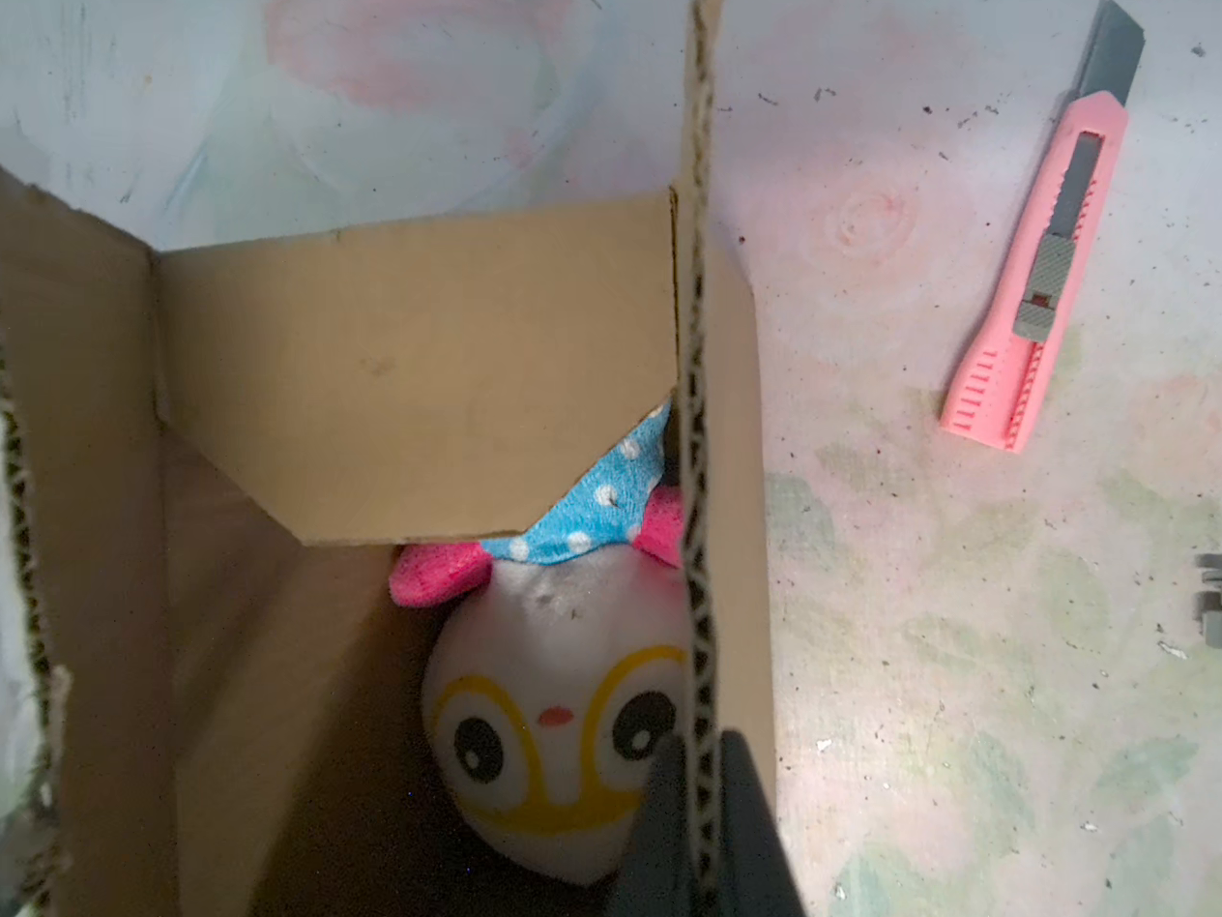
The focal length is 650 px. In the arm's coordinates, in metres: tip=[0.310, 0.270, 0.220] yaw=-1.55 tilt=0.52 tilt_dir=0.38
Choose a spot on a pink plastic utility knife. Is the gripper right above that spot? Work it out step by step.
Pink plastic utility knife: pixel (1048, 258)
Where the gripper would land: (777, 520)
Gap right in the image ≈ 0.111 m
Gap up in the image ≈ 0.105 m
Image right, in the arm's axes = (cos(yaw), sin(yaw)) = (cos(-1.55), sin(-1.55)) = (0.021, -1.000)
Image up, in the arm's axes = (-sin(yaw), cos(yaw)) = (1.000, 0.021)
Move = gap right * image right + gap up * image up = 0.111 * (0.021, -1.000) + 0.105 * (1.000, 0.021) = (0.107, -0.109) m
New position = tip + move = (0.310, 0.270) + (0.107, -0.109) = (0.417, 0.161) m
Distance to move = sqrt(0.107^2 + (-0.109)^2) = 0.153 m
Lined up (within 0.02 m)? 0.153 >= 0.02, so no
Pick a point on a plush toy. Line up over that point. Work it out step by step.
Plush toy: pixel (553, 690)
Where the gripper would land: (777, 520)
Gap right in the image ≈ -0.068 m
Gap up in the image ≈ -0.038 m
Image right, in the arm's axes = (cos(yaw), sin(yaw)) = (cos(-1.55), sin(-1.55)) = (0.021, -1.000)
Image up, in the arm's axes = (-sin(yaw), cos(yaw)) = (1.000, 0.021)
Move = gap right * image right + gap up * image up = -0.068 * (0.021, -1.000) + (-0.038) * (1.000, 0.021) = (-0.039, 0.067) m
New position = tip + move = (0.310, 0.270) + (-0.039, 0.067) = (0.271, 0.337) m
Distance to move = sqrt((-0.039)^2 + 0.067^2) = 0.078 m
Already lined up (within 0.02 m)? 0.078 >= 0.02, so no
